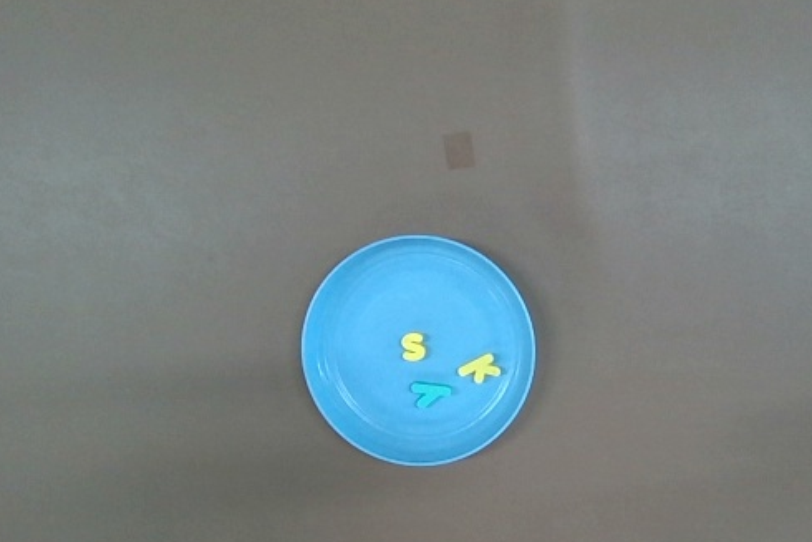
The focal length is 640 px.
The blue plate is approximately 19.8 cm in width.
